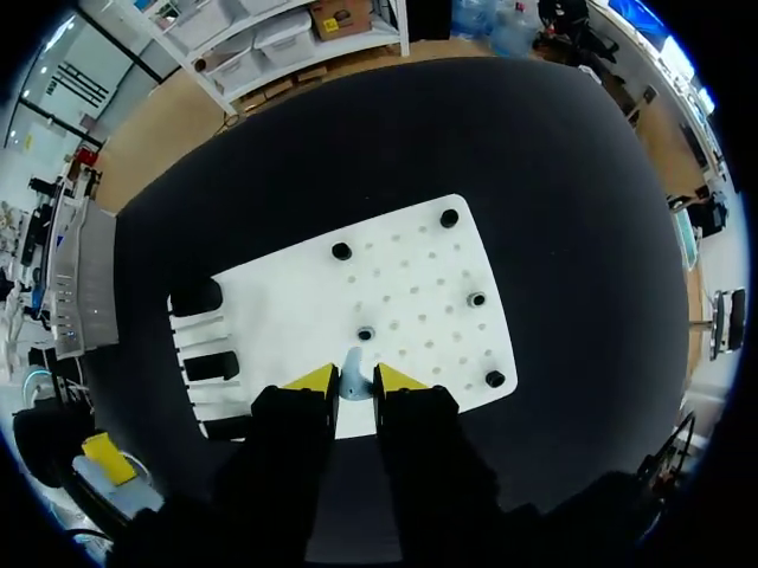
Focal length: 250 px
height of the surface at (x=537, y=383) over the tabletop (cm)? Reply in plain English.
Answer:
It's 0.0cm up.
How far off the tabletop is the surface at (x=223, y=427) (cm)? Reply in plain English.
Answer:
It's 2.8cm up.
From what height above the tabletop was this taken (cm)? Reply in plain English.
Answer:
The camera is at 18.0cm.
